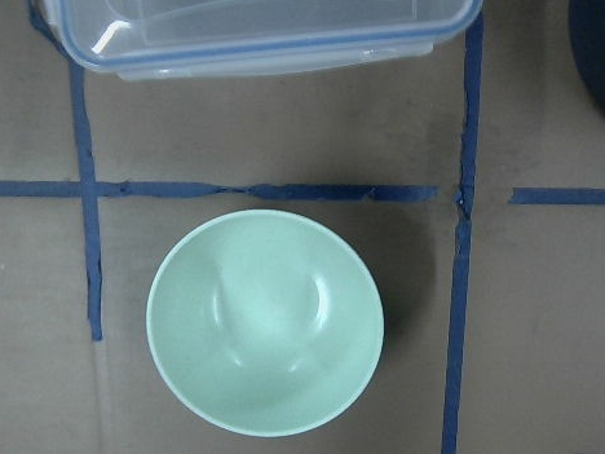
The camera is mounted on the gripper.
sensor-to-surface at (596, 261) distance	362 mm
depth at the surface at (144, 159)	379 mm
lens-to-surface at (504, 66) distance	348 mm
